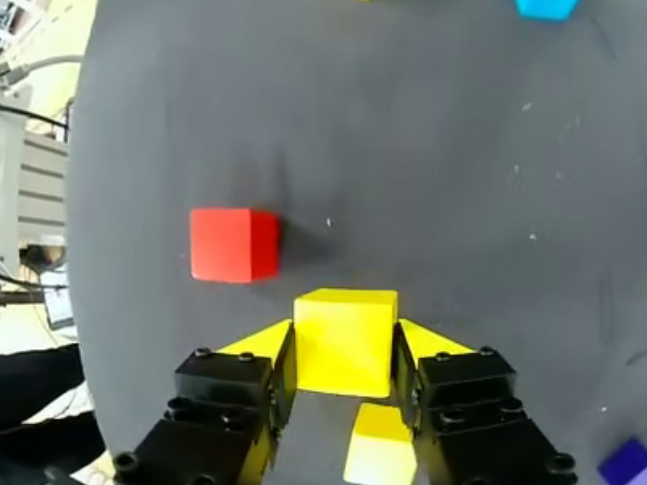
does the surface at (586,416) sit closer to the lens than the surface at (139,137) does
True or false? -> true
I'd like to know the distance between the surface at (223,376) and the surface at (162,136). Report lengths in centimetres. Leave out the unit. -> 16.2
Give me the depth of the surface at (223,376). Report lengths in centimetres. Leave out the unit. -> 7.5
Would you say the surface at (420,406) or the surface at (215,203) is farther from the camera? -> surface at (215,203)
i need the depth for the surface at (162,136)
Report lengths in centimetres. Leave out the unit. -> 18.4
